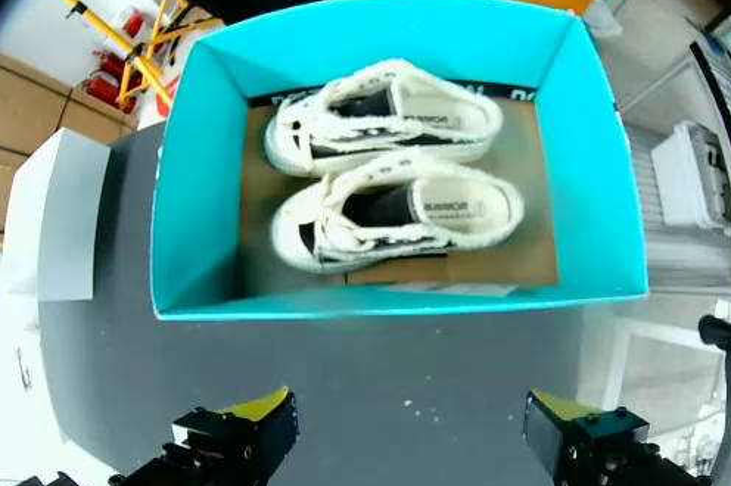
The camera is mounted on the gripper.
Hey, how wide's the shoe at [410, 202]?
8.9 cm
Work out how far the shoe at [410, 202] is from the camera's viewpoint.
25.5 cm
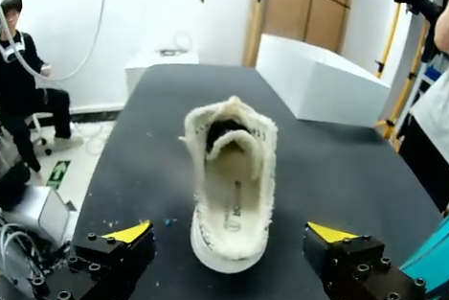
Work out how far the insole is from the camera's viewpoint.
22.7 cm
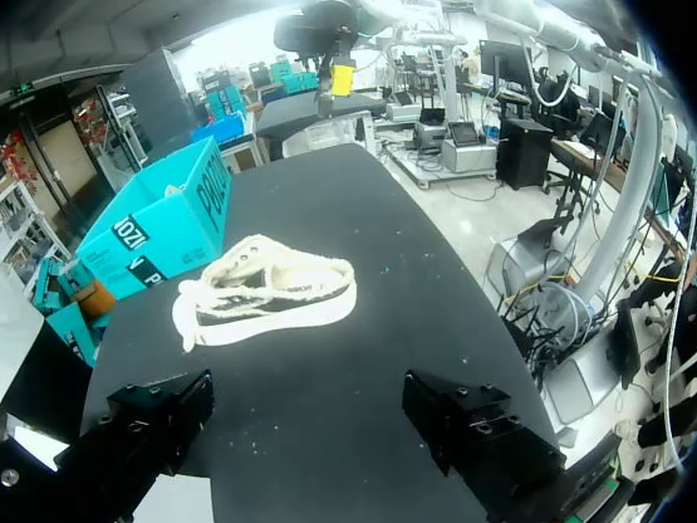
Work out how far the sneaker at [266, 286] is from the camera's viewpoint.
29.9 cm
